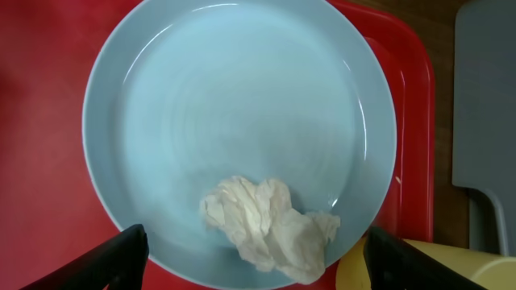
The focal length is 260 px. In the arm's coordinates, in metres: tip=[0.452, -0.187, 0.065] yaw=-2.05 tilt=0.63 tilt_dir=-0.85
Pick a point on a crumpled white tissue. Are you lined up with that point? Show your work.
Crumpled white tissue: pixel (270, 229)
Going straight down, the gripper lands at: (237, 221)
Error right in the picture: about 0.016 m
Error up in the picture: about -0.004 m
Picture right, in the arm's axes = (cos(yaw), sin(yaw)) = (cos(-2.05), sin(-2.05)) = (-0.461, -0.887)
Picture up, in the arm's axes = (-sin(yaw), cos(yaw)) = (0.887, -0.461)
Move = error right * picture right + error up * picture up = 0.016 * (-0.461, -0.887) + (-0.004) * (0.887, -0.461) = (-0.011, -0.012) m
New position = tip + move = (0.452, -0.187) + (-0.011, -0.012) = (0.441, -0.199) m
Distance to move = sqrt((-0.011)^2 + (-0.012)^2) = 0.016 m
Lined up (within 0.02 m)? 0.016 < 0.02, so yes
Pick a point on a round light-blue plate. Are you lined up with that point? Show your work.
Round light-blue plate: pixel (201, 105)
Going straight down, the gripper lands at: (237, 221)
Error right in the picture: about -0.019 m
Error up in the picture: about 0.067 m
Picture right, in the arm's axes = (cos(yaw), sin(yaw)) = (cos(-2.05), sin(-2.05)) = (-0.461, -0.887)
Picture up, in the arm's axes = (-sin(yaw), cos(yaw)) = (0.887, -0.461)
Move = error right * picture right + error up * picture up = -0.019 * (-0.461, -0.887) + 0.067 * (0.887, -0.461) = (0.068, -0.014) m
New position = tip + move = (0.452, -0.187) + (0.068, -0.014) = (0.520, -0.201) m
Distance to move = sqrt(0.068^2 + (-0.014)^2) = 0.069 m
Lined up (within 0.02 m)? 0.069 >= 0.02, so no
